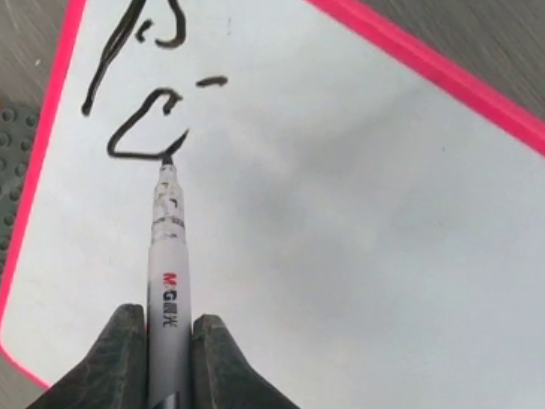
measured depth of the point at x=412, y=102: 183 mm
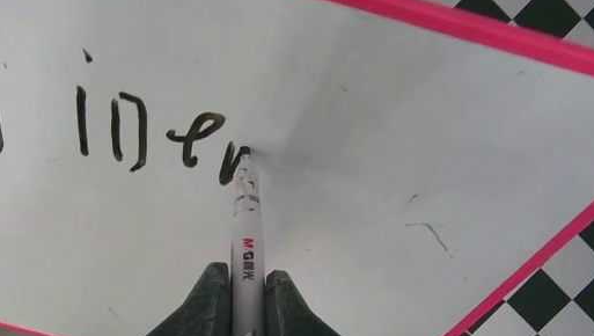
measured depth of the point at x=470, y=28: 148 mm
